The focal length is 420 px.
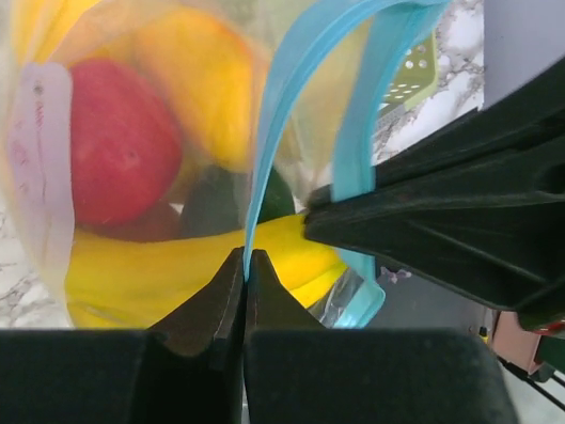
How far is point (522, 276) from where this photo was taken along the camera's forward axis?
0.471 ft

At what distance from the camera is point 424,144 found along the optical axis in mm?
134

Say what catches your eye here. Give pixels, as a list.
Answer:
- yellow-orange fruit (202, 71)
- blue zipper (287, 81)
- banana (170, 276)
- red apple (116, 145)

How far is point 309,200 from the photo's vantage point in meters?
0.156

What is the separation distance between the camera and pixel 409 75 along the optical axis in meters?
0.456

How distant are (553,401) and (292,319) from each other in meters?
2.754

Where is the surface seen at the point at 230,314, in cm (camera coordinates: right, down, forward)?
(-1.1, 2.1, 8.7)

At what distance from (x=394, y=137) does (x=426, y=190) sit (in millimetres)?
450

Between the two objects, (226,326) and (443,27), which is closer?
(226,326)

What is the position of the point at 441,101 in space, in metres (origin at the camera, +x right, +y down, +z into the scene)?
(0.232, -0.160, 0.612)

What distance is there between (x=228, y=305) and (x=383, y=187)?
7.1cm

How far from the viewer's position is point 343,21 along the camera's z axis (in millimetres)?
111

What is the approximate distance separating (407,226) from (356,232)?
18mm

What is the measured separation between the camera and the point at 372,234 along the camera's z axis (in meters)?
0.149

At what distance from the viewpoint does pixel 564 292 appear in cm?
13.0

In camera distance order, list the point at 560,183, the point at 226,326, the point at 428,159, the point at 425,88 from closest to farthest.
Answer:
the point at 226,326 → the point at 560,183 → the point at 428,159 → the point at 425,88

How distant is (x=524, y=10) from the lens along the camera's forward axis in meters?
0.627

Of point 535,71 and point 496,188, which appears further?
point 535,71
